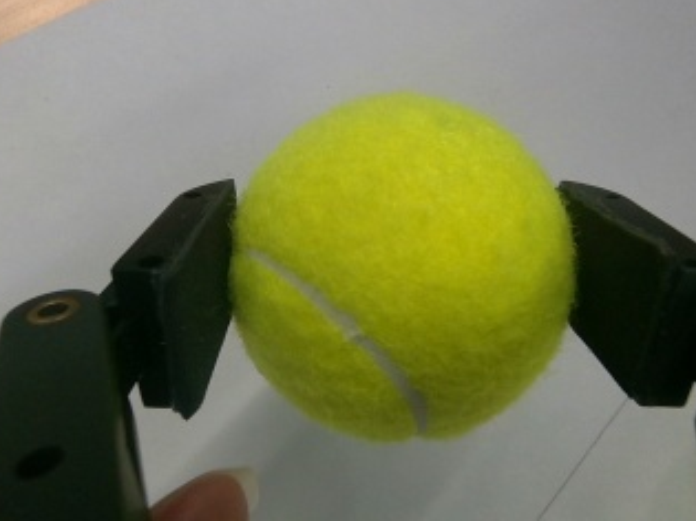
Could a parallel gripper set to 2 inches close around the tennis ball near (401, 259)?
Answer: nope
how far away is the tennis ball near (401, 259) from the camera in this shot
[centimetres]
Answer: 7.9 centimetres
